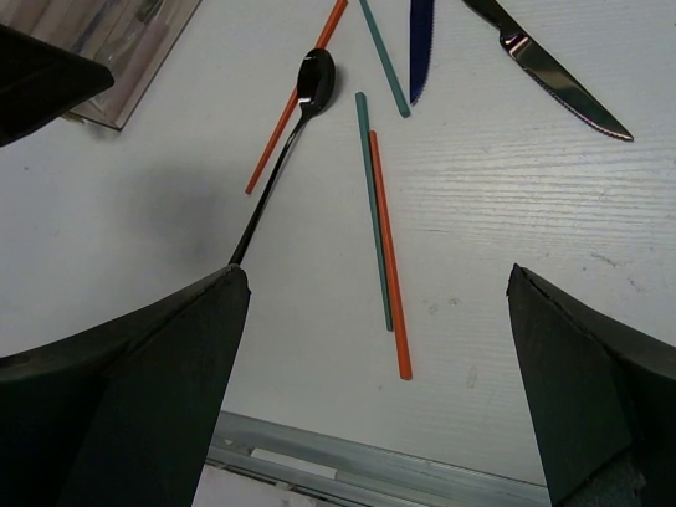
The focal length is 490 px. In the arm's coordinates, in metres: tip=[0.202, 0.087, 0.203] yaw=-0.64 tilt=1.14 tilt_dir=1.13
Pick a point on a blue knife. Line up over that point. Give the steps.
Blue knife: pixel (423, 18)
Going straight down, the gripper lands at: (501, 305)
Gap right in the image ≈ -0.051 m
Gap up in the image ≈ 0.220 m
Image right, in the arm's axes = (cos(yaw), sin(yaw)) = (cos(-0.64), sin(-0.64)) = (0.802, -0.597)
Image up, in the arm's axes = (-sin(yaw), cos(yaw)) = (0.597, 0.802)
Move = gap right × image right + gap up × image up = -0.051 × (0.802, -0.597) + 0.220 × (0.597, 0.802) = (0.090, 0.207) m
Target = tip + move = (0.202, 0.087) + (0.090, 0.207) = (0.292, 0.294) m
Distance to move = √(0.090² + 0.207²) = 0.226 m
Lined up before the move (within 0.02 m)? 0.226 ≥ 0.02, so no
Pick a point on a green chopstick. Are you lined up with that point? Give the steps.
Green chopstick: pixel (373, 205)
Going straight down, the gripper lands at: (501, 305)
Gap right in the image ≈ -0.093 m
Gap up in the image ≈ 0.076 m
Image right, in the arm's axes = (cos(yaw), sin(yaw)) = (cos(-0.64), sin(-0.64)) = (0.802, -0.597)
Image up, in the arm's axes = (-sin(yaw), cos(yaw)) = (0.597, 0.802)
Move = gap right × image right + gap up × image up = -0.093 × (0.802, -0.597) + 0.076 × (0.597, 0.802) = (-0.029, 0.116) m
Target = tip + move = (0.202, 0.087) + (-0.029, 0.116) = (0.173, 0.203) m
Distance to move = √((-0.029)² + 0.116²) = 0.120 m
Lined up (within 0.02 m)? 0.120 ≥ 0.02, so no
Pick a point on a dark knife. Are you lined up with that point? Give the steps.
Dark knife: pixel (528, 42)
Going straight down, the gripper lands at: (501, 305)
Gap right in the image ≈ 0.028 m
Gap up in the image ≈ 0.182 m
Image right, in the arm's axes = (cos(yaw), sin(yaw)) = (cos(-0.64), sin(-0.64)) = (0.802, -0.597)
Image up, in the arm's axes = (-sin(yaw), cos(yaw)) = (0.597, 0.802)
Move = gap right × image right + gap up × image up = 0.028 × (0.802, -0.597) + 0.182 × (0.597, 0.802) = (0.131, 0.129) m
Target = tip + move = (0.202, 0.087) + (0.131, 0.129) = (0.333, 0.216) m
Distance to move = √(0.131² + 0.129²) = 0.184 m
Lined up (within 0.02 m)? 0.184 ≥ 0.02, so no
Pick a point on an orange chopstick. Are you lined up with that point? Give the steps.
Orange chopstick: pixel (280, 128)
Going straight down, the gripper lands at: (501, 305)
Gap right in the image ≈ -0.182 m
Gap up in the image ≈ 0.151 m
Image right, in the arm's axes = (cos(yaw), sin(yaw)) = (cos(-0.64), sin(-0.64)) = (0.802, -0.597)
Image up, in the arm's axes = (-sin(yaw), cos(yaw)) = (0.597, 0.802)
Move = gap right × image right + gap up × image up = -0.182 × (0.802, -0.597) + 0.151 × (0.597, 0.802) = (-0.056, 0.230) m
Target = tip + move = (0.202, 0.087) + (-0.056, 0.230) = (0.146, 0.317) m
Distance to move = √((-0.056)² + 0.230²) = 0.237 m
Lined up (within 0.02 m)? 0.237 ≥ 0.02, so no
